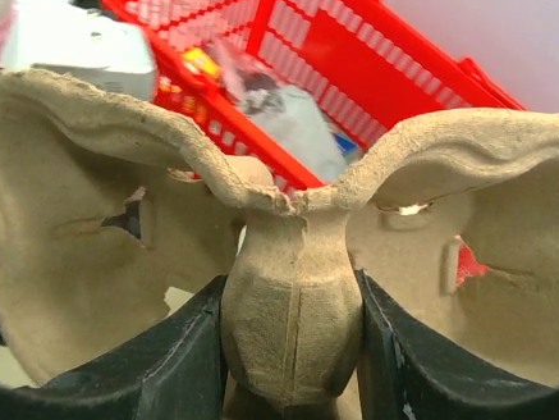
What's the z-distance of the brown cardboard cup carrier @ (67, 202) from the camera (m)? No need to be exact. ~0.16 m
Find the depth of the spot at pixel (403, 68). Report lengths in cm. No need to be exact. ~63 cm
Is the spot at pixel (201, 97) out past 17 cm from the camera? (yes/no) Yes
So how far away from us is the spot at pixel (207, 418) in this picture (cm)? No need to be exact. ~10 cm
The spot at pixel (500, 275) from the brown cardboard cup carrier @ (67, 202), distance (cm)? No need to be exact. ~14 cm
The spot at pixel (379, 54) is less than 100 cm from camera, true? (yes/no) Yes
